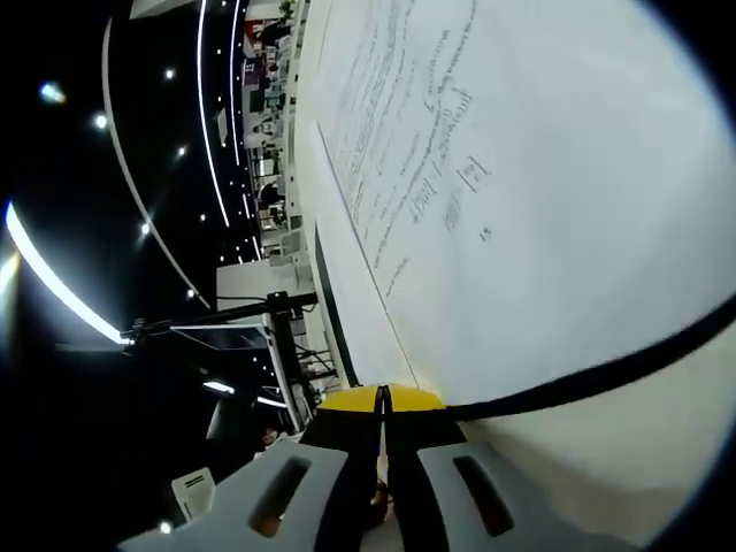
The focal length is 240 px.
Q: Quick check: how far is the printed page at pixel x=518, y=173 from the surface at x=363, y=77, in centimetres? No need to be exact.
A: 10 centimetres
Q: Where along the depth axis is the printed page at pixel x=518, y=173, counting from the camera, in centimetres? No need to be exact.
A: 4 centimetres
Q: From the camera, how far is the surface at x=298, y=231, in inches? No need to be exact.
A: 118 inches
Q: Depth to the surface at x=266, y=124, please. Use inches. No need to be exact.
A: 175 inches
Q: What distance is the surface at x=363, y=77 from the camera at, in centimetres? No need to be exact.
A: 9 centimetres
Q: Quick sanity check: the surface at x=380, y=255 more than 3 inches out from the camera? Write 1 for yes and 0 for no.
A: 1
